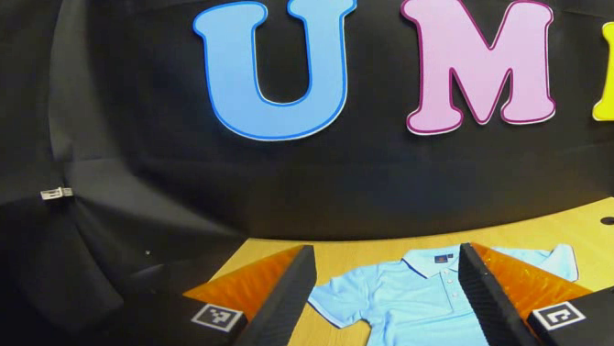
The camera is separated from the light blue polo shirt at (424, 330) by 0.378 m.
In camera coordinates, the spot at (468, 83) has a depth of 0.466 m.
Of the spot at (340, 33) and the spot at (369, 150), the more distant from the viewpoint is the spot at (369, 150).
